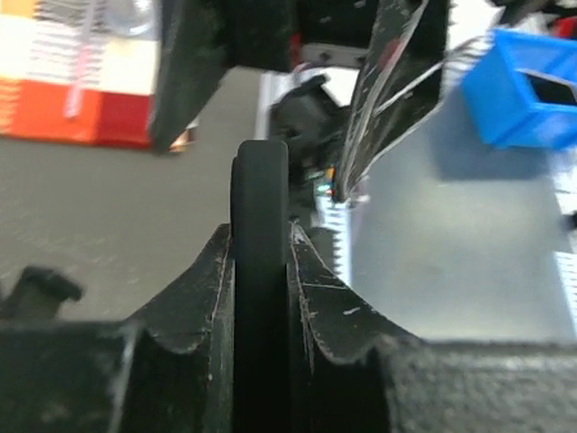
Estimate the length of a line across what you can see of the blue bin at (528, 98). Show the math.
Physical span ≈ 18.0 cm
Edges: (545, 147), (550, 37)
Span in the image = sqrt((550 - 545)^2 + (147 - 37)^2) = 110 px
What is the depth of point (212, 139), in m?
0.646
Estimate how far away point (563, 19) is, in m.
1.154
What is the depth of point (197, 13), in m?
0.248
